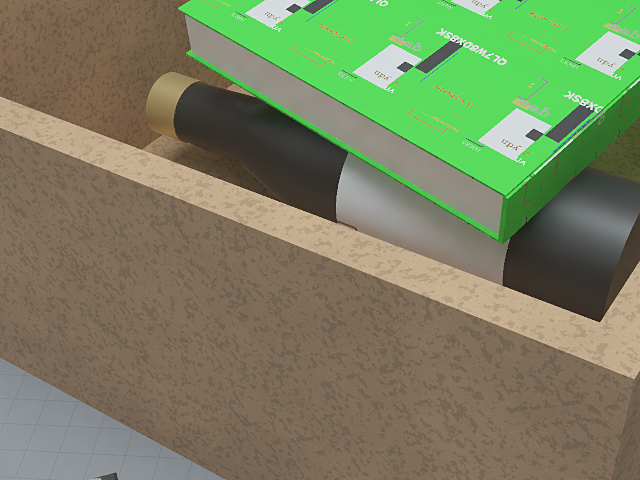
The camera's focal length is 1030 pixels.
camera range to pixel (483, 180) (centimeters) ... 35.1
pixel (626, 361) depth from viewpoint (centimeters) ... 23.0
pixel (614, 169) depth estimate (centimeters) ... 49.0
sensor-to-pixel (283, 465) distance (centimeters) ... 33.0
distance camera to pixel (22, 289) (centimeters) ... 36.5
